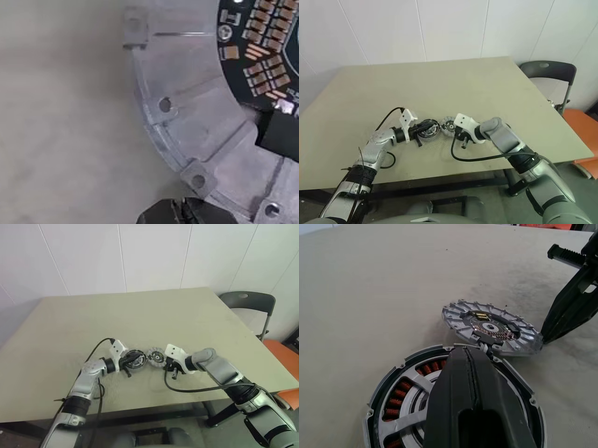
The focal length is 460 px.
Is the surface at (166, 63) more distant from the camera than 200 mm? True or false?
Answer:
false
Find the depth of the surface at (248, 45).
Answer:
103 mm
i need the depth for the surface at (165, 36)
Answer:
101 mm
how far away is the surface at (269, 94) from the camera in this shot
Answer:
103 mm
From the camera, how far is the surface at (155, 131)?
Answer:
101 mm
